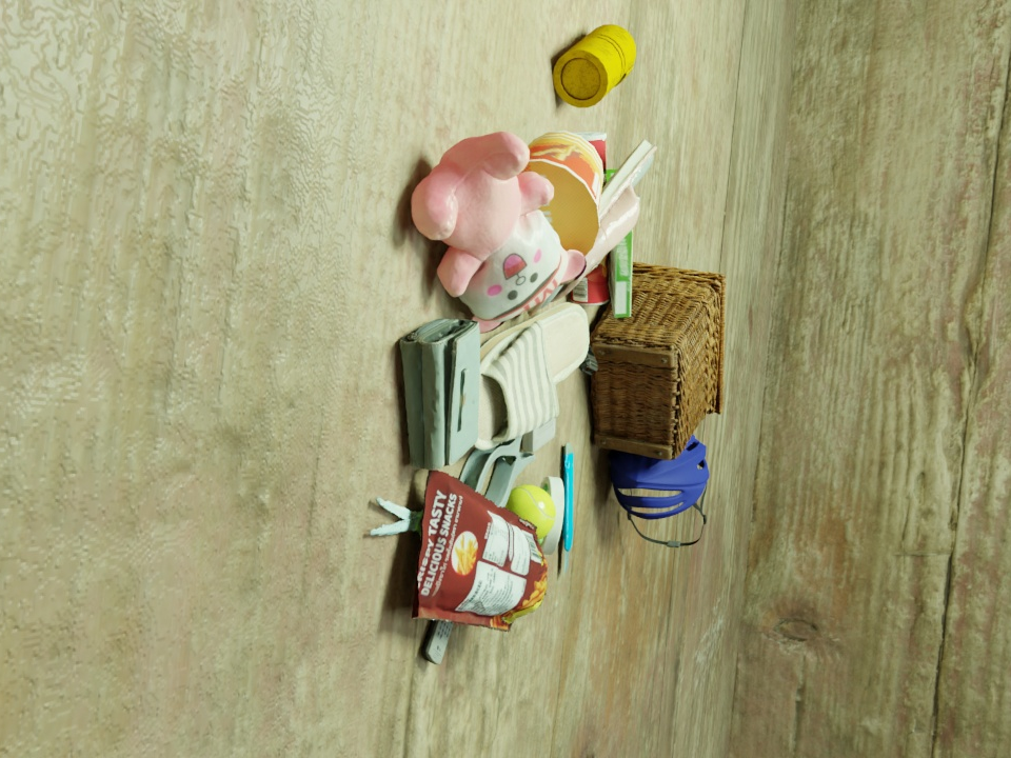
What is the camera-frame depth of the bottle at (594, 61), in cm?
120.5
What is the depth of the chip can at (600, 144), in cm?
123.6
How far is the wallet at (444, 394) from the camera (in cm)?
90.6
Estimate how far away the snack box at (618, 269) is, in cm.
128.5
